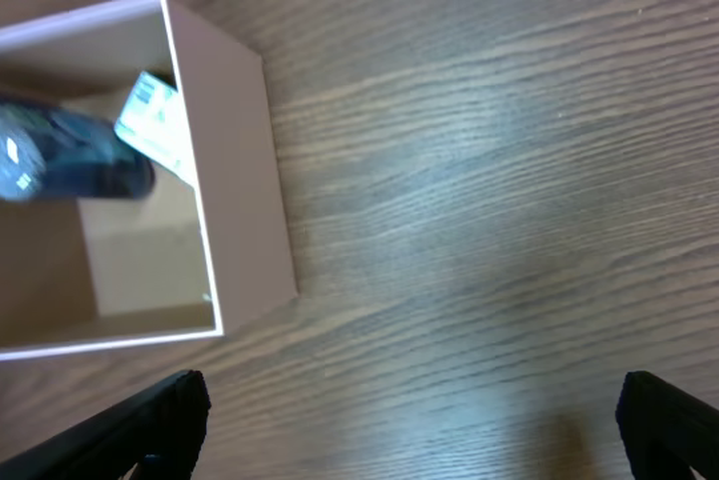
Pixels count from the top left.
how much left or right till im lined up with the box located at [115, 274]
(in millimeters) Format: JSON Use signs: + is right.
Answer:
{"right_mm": -246}
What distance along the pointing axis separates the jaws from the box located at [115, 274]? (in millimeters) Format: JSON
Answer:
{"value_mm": 241}
